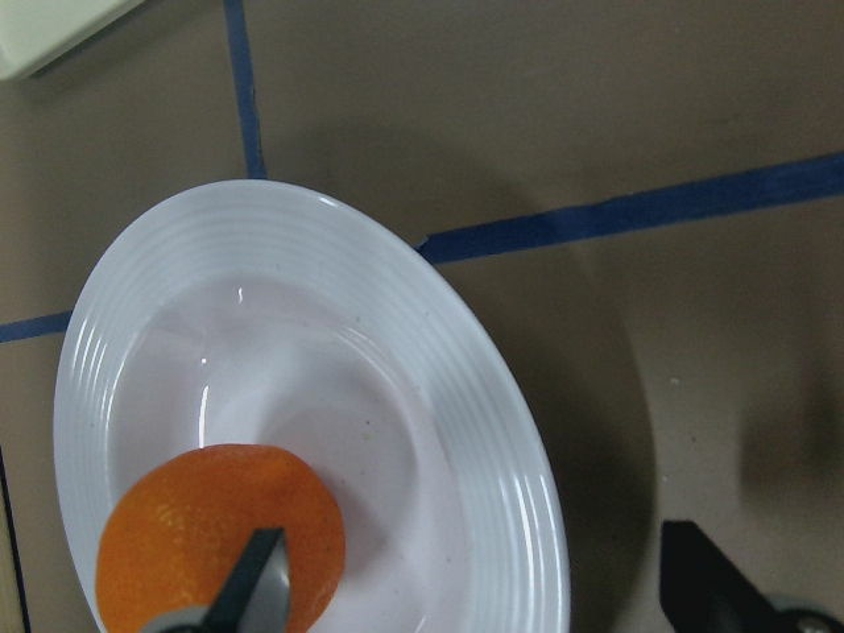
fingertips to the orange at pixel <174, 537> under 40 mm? no
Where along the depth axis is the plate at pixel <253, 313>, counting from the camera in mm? 214 mm
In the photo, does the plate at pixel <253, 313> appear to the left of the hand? yes
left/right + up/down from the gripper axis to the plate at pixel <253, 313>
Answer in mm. 72 mm left, 53 mm up
